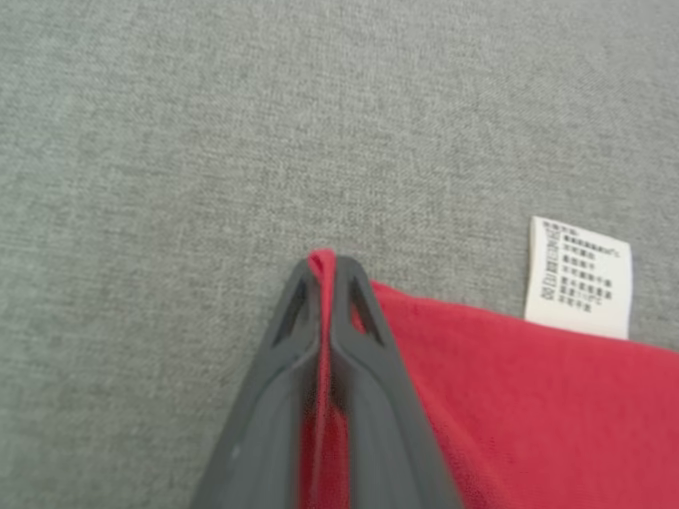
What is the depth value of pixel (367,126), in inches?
Roughly 4.6 inches from the viewpoint.
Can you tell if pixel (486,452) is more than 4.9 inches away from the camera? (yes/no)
No
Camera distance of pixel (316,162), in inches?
About 4.3 inches from the camera.
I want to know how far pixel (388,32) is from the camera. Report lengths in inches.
That's 5.2 inches.
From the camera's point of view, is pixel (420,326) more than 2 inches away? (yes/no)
Yes
